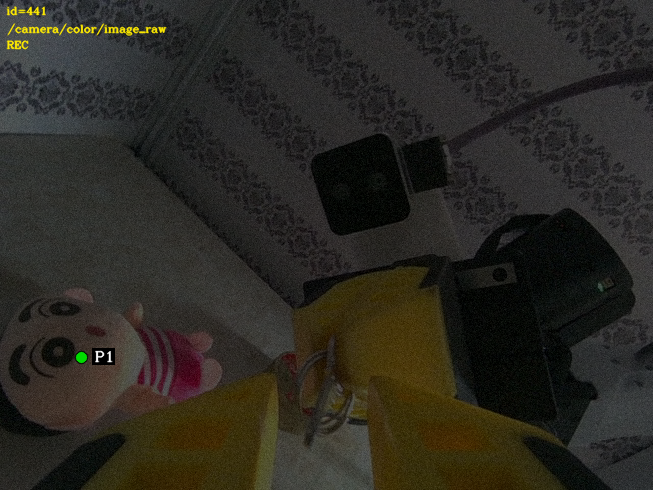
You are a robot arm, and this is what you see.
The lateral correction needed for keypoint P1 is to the left.
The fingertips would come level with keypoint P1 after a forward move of 16 cm.
